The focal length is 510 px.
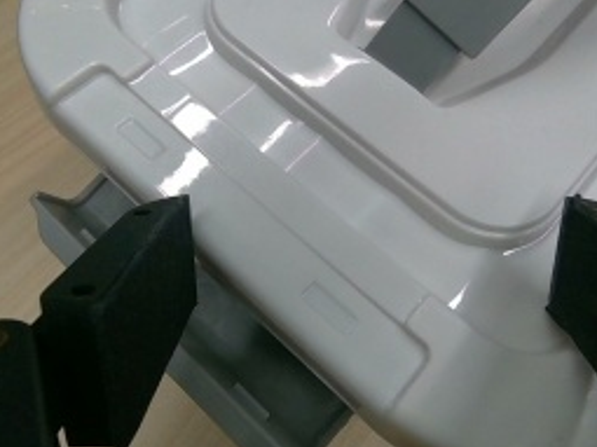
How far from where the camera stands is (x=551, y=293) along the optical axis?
0.323 feet

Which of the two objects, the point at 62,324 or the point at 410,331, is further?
the point at 410,331

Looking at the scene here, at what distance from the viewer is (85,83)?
0.404ft

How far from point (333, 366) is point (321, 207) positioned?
3.2 cm

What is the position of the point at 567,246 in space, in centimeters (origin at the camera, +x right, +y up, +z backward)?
(5.0, -0.4, -9.2)

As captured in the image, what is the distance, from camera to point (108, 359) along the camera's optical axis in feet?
0.23

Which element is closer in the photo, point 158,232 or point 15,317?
point 158,232

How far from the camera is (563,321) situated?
94mm

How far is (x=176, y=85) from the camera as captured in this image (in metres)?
0.12

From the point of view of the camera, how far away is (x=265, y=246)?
99mm

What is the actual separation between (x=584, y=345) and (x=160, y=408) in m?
0.17

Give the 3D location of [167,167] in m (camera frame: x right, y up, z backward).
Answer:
(-0.028, 0.012, -0.110)

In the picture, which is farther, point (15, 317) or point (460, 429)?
point (15, 317)

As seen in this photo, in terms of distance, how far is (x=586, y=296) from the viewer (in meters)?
0.09

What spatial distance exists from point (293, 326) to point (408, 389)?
0.02m

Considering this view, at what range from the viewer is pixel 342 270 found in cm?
9.7

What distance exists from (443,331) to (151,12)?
0.409 feet

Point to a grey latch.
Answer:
(221, 380)
